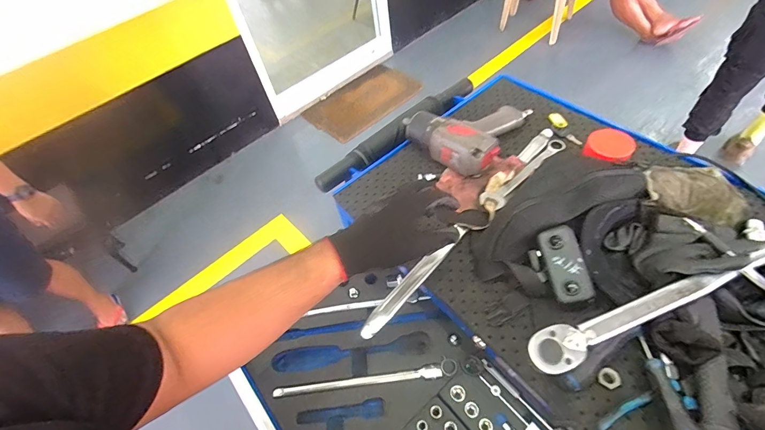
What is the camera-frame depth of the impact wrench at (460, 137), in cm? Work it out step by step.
Opposite edges: (402, 121), (531, 112)
Actual span across the view ≈ 23.3 cm
Apparent span = √((531 - 402)² + (121 - 112)²) = 129 px
Focal length ≈ 360 px
Distance from the camera = focal length · actual span / apparent span = 360 · 23.3 / 129 = 65.0 cm
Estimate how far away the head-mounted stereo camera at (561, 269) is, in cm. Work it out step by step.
Opposite edges: (547, 229), (575, 303)
Actual span across the view ≈ 10.1 cm
Apparent span = √((575 - 547)² + (303 - 229)²) = 79 px
Distance from the camera = focal length · actual span / apparent span = 360 · 10.1 / 79 = 46.0 cm
